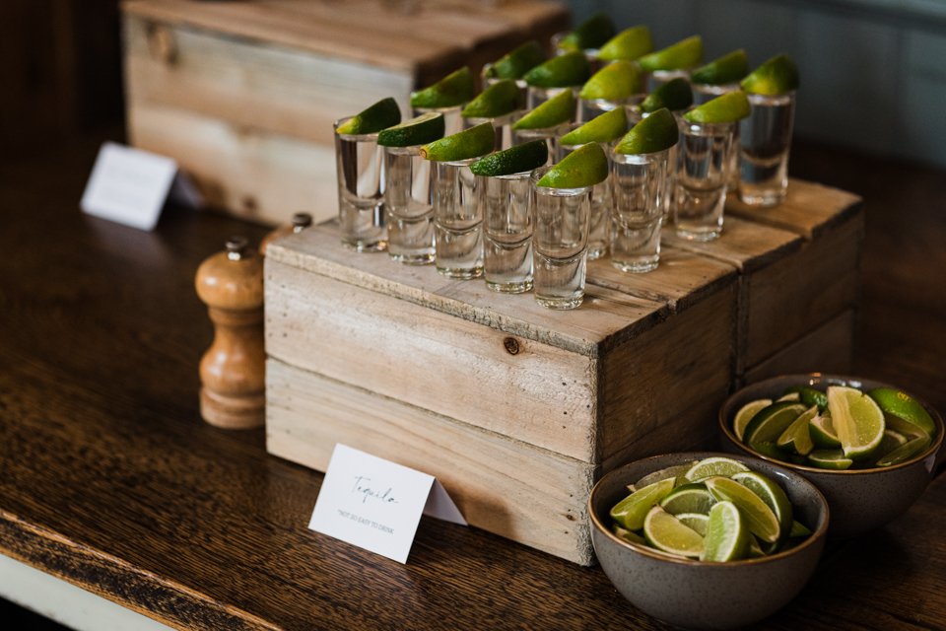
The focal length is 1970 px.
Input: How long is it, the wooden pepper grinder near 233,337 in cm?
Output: Roughly 13.4 cm.
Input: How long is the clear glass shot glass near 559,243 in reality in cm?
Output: It's 8.6 cm long.
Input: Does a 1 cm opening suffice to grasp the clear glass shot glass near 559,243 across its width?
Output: No
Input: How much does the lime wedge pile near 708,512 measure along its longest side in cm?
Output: Probably 11.4 cm.
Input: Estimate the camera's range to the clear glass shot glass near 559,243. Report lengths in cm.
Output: That's 118.2 cm.
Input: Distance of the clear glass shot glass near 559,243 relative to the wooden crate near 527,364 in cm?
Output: Around 7.5 cm.
